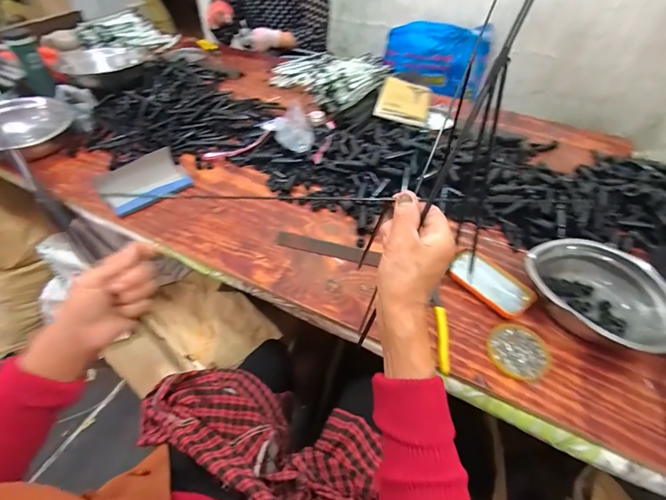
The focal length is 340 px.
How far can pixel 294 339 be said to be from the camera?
1.242m

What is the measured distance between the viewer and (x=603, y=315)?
1.869ft

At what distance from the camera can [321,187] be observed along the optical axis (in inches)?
30.09

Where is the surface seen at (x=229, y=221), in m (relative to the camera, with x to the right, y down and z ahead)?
(-0.212, -0.059, 0.699)

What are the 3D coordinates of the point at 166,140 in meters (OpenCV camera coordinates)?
(-0.416, -0.273, 0.852)

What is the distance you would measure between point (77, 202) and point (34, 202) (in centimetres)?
46.8

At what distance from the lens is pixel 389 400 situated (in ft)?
0.953

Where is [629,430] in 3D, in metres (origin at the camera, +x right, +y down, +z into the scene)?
(0.395, 0.240, 0.455)

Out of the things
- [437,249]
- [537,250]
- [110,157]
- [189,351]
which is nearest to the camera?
[437,249]

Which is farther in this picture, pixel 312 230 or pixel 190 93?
pixel 190 93

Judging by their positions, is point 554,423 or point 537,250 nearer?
point 554,423

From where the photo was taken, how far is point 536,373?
49.8cm

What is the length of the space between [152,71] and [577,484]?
1.534m

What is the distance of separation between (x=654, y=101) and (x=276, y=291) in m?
1.954

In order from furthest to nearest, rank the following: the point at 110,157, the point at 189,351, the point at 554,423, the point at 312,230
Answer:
the point at 189,351
the point at 110,157
the point at 312,230
the point at 554,423

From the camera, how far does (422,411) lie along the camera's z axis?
0.267 metres

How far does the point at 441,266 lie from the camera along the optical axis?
306 mm

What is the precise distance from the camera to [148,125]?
2.896ft

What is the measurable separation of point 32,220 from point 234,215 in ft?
2.684

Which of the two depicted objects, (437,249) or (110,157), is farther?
(110,157)

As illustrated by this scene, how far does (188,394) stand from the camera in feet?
1.934

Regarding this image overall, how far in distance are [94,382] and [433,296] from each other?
1330 mm

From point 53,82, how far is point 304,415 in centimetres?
128.0
